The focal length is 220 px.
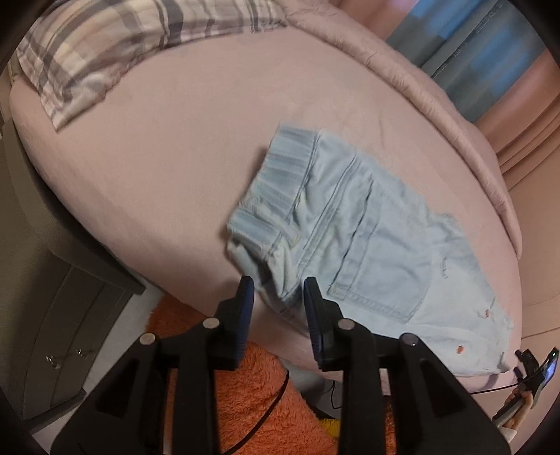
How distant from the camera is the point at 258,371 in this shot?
0.187 m

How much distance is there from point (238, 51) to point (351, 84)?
0.794ft

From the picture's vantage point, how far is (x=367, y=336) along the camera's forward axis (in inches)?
2.63

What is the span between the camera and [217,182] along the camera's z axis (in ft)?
0.512

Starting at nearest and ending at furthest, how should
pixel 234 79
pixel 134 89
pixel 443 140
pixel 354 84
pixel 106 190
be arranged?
pixel 106 190, pixel 134 89, pixel 234 79, pixel 354 84, pixel 443 140

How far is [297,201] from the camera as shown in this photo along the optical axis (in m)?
0.140

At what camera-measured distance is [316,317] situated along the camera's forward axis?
0.084 m

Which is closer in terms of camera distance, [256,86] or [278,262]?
[278,262]

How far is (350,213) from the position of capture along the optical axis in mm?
153

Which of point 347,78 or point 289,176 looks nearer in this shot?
point 289,176

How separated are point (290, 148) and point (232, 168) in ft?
0.167

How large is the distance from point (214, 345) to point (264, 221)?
0.081 meters

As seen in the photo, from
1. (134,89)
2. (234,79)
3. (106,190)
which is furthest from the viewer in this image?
(234,79)

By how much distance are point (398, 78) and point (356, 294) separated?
2.363ft

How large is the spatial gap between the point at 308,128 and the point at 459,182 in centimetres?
47.3

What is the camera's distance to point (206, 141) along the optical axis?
0.167 m

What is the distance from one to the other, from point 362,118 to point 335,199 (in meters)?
0.235

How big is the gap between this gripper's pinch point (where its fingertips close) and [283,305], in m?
0.015

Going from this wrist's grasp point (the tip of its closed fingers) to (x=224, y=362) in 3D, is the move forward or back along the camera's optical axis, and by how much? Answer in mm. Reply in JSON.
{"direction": "back", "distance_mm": 67}

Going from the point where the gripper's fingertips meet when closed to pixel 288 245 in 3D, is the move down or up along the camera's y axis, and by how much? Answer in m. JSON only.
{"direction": "up", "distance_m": 0.024}

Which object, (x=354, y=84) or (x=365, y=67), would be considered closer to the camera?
(x=354, y=84)

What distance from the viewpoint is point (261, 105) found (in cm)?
21.4

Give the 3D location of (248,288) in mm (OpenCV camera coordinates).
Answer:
(-17, 30, 105)

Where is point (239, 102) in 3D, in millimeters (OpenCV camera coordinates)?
(-46, -140, 204)

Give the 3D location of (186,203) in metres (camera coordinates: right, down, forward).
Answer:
(-0.067, -0.018, 0.141)

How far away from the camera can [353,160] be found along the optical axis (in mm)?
159

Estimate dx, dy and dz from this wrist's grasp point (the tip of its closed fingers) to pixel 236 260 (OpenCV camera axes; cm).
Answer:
(-2.9, -1.5, 0.5)
